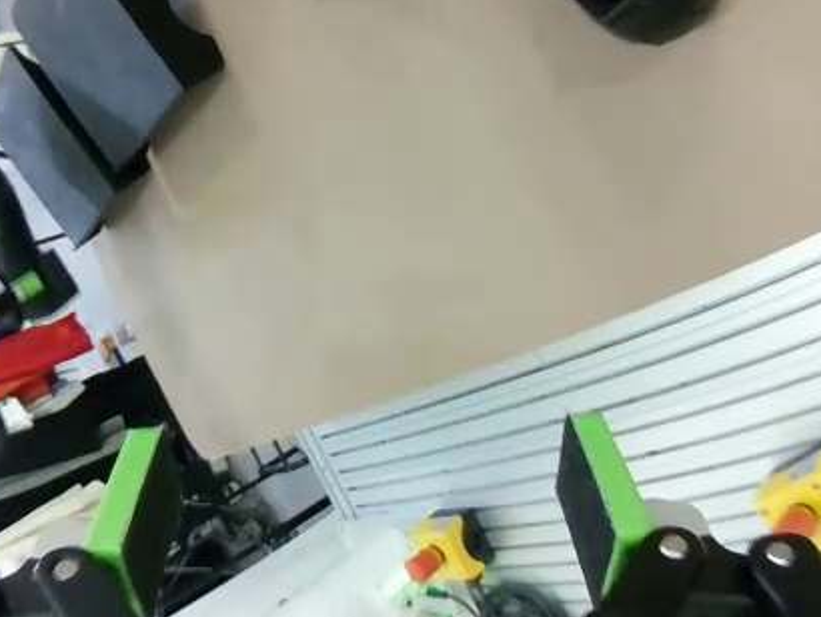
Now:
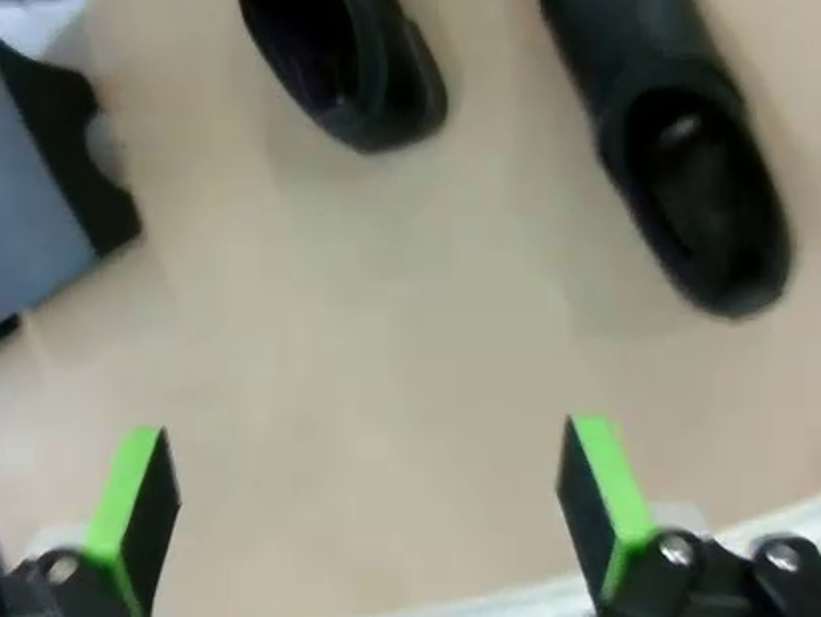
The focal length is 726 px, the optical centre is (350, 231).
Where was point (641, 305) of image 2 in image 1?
[606, 58]
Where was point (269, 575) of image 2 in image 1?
[354, 361]
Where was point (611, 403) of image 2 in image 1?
[596, 155]
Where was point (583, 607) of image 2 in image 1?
[648, 393]
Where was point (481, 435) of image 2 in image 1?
[496, 199]
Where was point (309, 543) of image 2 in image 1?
[380, 324]
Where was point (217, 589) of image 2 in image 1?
[318, 382]
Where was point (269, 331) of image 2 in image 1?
[326, 132]
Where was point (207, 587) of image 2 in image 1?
[311, 382]
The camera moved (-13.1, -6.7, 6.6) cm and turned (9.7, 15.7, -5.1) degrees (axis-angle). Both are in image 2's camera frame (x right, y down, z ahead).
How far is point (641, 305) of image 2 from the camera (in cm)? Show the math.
Same point in image 1: (606, 58)
Lens distortion: too large to triangulate
Depth ≈ 40.9 cm
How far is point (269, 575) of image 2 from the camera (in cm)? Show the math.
Same point in image 1: (354, 361)
Lens distortion: too large to triangulate
Depth ≈ 59.4 cm
